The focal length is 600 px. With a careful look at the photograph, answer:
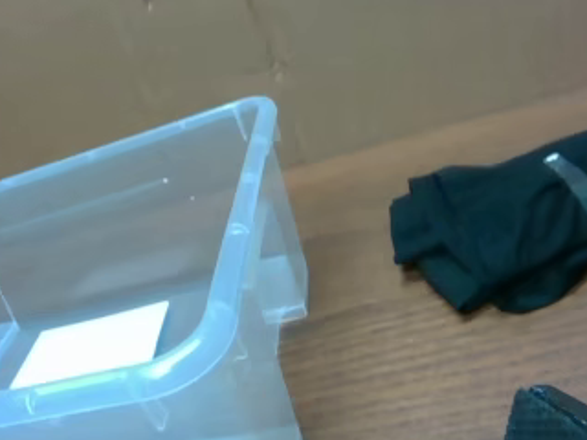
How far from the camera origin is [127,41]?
23.55 inches

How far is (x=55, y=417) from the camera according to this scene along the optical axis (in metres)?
0.201

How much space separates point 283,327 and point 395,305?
0.254ft

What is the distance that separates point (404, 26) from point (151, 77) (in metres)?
0.262

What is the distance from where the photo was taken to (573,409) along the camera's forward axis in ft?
0.279

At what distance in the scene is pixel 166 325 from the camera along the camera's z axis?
44.9 centimetres

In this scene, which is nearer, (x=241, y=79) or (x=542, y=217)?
(x=542, y=217)

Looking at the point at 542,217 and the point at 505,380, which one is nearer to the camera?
the point at 505,380

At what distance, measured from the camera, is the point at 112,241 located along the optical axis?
47.9cm

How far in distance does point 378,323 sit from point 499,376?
0.085 m

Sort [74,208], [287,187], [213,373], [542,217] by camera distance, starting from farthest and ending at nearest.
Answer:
[287,187] > [74,208] > [542,217] > [213,373]

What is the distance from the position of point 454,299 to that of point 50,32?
486 millimetres

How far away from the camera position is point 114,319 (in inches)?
18.83

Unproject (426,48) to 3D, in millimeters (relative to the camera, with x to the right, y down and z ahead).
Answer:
(127, -166, 583)

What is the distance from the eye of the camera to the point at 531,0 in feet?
1.826

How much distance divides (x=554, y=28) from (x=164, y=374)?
0.520m

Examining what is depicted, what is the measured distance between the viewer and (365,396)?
0.342 m

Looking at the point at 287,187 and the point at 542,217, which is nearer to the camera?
the point at 542,217

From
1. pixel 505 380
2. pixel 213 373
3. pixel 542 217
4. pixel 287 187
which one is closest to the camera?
pixel 213 373

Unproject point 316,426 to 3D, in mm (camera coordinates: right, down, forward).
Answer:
(12, 114, 336)

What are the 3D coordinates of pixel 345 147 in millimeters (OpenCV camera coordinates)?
(54, -77, 640)

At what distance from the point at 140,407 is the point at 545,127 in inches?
18.33

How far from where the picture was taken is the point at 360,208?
0.526 metres
